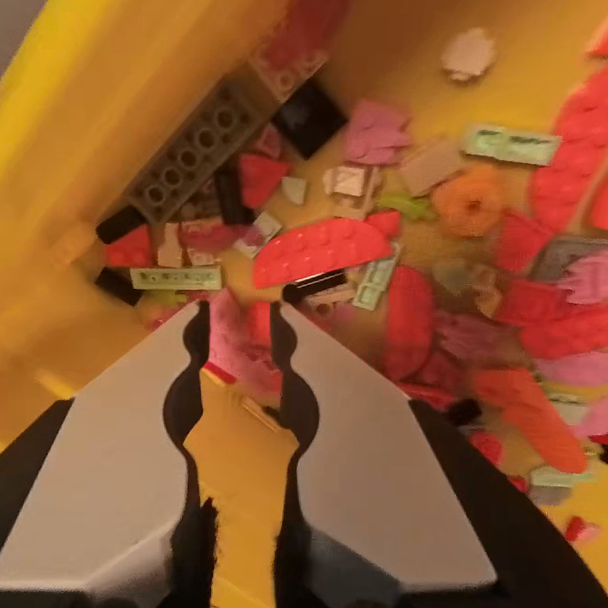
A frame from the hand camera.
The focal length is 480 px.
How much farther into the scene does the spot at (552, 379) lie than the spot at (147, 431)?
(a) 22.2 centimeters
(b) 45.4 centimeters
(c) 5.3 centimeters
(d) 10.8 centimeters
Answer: (d)
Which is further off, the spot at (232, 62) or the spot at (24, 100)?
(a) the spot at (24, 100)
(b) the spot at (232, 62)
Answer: (b)
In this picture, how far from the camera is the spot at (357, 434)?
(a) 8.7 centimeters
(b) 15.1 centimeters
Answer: (a)
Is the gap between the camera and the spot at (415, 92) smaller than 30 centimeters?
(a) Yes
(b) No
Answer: (a)
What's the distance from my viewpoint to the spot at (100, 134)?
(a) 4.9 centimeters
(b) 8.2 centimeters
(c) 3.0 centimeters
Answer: (b)
